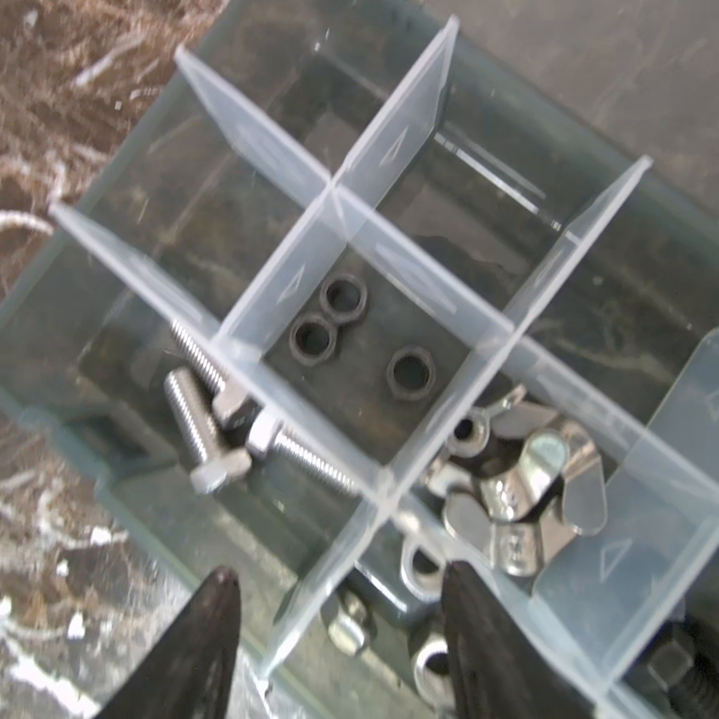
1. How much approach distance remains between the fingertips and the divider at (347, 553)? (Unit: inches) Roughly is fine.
That'd be 1 inch.
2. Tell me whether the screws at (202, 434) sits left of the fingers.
Yes.
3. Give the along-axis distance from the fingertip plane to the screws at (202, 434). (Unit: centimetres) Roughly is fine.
Approximately 7 centimetres.
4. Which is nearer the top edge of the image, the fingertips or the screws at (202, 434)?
The screws at (202, 434) is nearer the top of the image than the fingertips.
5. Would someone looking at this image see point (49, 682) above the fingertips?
No.
